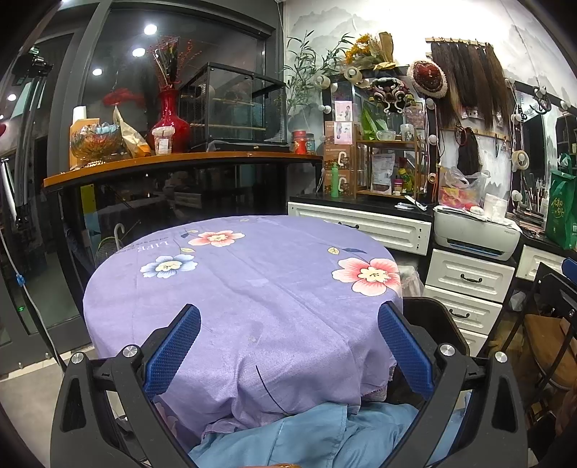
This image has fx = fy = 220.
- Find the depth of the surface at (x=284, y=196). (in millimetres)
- 1782 millimetres.
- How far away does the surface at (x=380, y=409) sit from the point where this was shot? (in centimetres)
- 27.9 centimetres.
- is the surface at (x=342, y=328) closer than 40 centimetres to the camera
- Yes.
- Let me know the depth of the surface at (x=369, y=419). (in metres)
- 0.247 metres.
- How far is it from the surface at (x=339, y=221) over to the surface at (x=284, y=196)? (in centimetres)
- 81.5 centimetres.
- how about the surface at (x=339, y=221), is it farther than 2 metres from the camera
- No.
